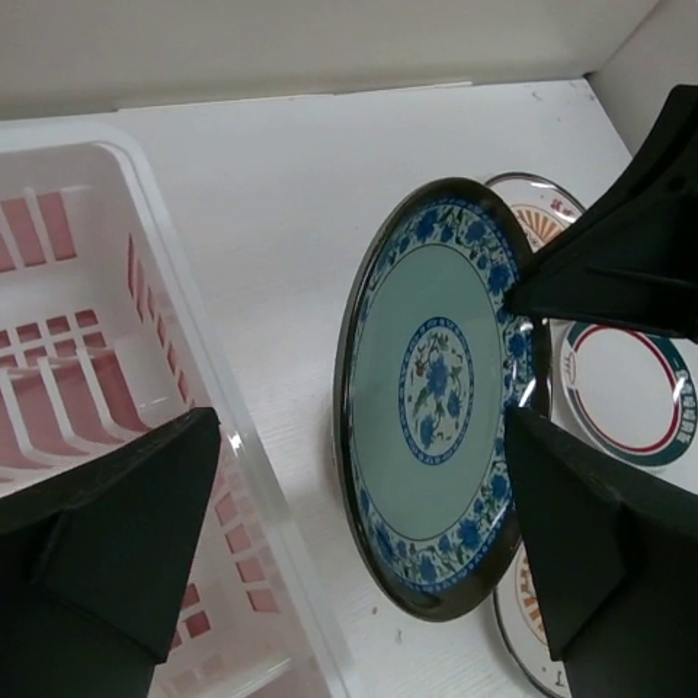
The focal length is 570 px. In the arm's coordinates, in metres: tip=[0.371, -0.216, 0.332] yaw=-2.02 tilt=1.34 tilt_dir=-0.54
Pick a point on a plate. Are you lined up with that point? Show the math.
Plate: at (435, 359)
Going straight down, the gripper lands at: (349, 426)
Error right in the image: about 0.040 m
Error up in the image: about 0.038 m
Image right, in the arm's axes = (cos(yaw), sin(yaw)) = (cos(-2.02), sin(-2.02)) = (-0.434, -0.901)
Image up, in the arm's axes = (-sin(yaw), cos(yaw)) = (0.901, -0.434)
Move = error right * image right + error up * image up = 0.040 * (-0.434, -0.901) + 0.038 * (0.901, -0.434) = (0.017, -0.053) m
Target = tip + move = (0.371, -0.216) + (0.017, -0.053) = (0.388, -0.269) m
Distance to move = sqrt(0.017^2 + (-0.053)^2) = 0.056 m
Lined up (within 0.02 m)? 0.056 >= 0.02, so no
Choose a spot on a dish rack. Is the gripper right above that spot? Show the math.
Dish rack: at (60, 342)
Going straight down, the gripper lands at: (349, 426)
Error right in the image: about -0.139 m
Error up in the image: about 0.138 m
Image right, in the arm's axes = (cos(yaw), sin(yaw)) = (cos(-2.02), sin(-2.02)) = (-0.434, -0.901)
Image up, in the arm's axes = (-sin(yaw), cos(yaw)) = (0.901, -0.434)
Move = error right * image right + error up * image up = -0.139 * (-0.434, -0.901) + 0.138 * (0.901, -0.434) = (0.185, 0.065) m
Target = tip + move = (0.371, -0.216) + (0.185, 0.065) = (0.556, -0.151) m
Distance to move = sqrt(0.185^2 + 0.065^2) = 0.196 m
Lined up (within 0.02 m)? 0.196 >= 0.02, so no
